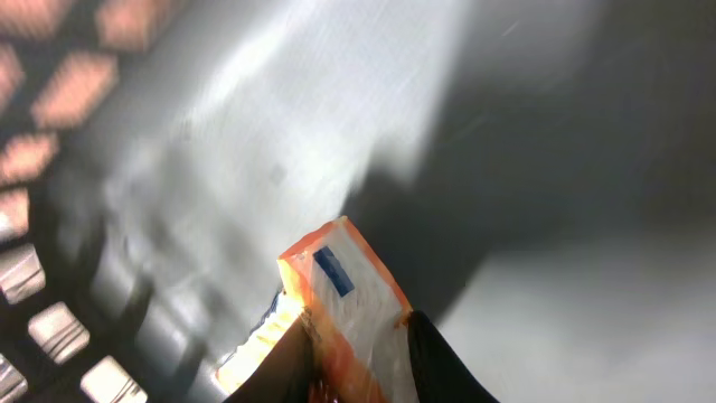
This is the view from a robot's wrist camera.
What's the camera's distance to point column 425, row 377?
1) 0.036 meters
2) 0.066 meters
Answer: 2
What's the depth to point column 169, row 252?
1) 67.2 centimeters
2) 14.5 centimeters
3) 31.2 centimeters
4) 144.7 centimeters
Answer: 2
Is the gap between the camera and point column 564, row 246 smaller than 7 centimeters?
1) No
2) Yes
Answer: 1
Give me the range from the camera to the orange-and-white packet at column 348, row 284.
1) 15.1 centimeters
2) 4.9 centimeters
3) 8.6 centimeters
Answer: 3
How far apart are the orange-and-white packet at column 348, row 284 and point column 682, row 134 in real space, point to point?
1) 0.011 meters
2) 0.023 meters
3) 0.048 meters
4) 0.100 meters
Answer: 4
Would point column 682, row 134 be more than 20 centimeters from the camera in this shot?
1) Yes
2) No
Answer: 2
